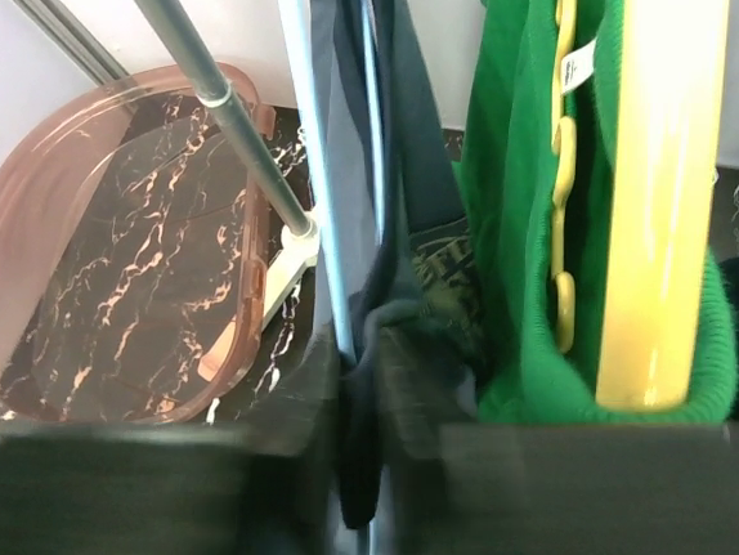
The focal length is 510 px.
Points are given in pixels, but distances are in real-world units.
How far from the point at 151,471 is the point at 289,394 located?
6.2 centimetres

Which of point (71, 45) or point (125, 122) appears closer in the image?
point (71, 45)

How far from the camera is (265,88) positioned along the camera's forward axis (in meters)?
0.641

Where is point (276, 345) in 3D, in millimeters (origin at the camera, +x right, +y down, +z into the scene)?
(-102, 74, 548)

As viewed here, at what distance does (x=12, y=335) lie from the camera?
1.905 ft

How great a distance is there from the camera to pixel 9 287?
0.572 meters

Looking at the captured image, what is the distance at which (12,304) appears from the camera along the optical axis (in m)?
0.576

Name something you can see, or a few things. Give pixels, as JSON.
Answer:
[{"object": "yellow hanger", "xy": [667, 179]}]

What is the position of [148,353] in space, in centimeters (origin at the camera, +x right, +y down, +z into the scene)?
(-25.3, 8.7, 57.3)

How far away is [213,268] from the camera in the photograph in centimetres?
59.5

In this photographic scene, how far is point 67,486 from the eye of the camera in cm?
3.2

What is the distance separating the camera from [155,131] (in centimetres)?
69.0

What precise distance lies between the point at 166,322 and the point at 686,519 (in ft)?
1.998

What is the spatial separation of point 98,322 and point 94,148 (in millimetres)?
239

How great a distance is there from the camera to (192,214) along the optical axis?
2.063 ft

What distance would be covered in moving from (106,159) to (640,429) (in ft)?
2.536

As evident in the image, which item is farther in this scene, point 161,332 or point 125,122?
point 125,122

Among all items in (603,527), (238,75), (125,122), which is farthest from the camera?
(125,122)
